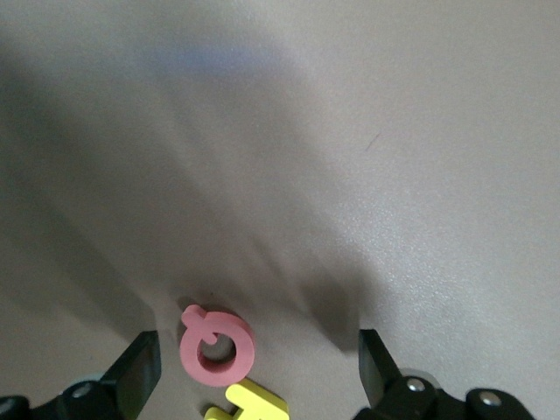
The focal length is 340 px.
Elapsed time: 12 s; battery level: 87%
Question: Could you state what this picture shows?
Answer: The picture shows a pink toy letter and a yellow toy piece on a plain light surface between the two black fingers of a gripper.

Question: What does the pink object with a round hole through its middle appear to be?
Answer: A toy letter Q

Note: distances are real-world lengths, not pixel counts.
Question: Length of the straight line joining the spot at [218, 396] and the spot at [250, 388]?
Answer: roughly 0.018 m

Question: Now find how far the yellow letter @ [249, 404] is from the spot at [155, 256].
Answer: roughly 0.079 m

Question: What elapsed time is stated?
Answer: 12 s

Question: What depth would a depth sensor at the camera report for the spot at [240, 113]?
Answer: roughly 0.141 m

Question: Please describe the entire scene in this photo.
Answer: A pink, ring-shaped toy letter and a partly visible yellow toy piece lie touching each other on a plain, light grey surface. Two black gripper fingers with metal screws extend into view from the lower left and lower right. Soft shadows fall across the left and centre of the surface.

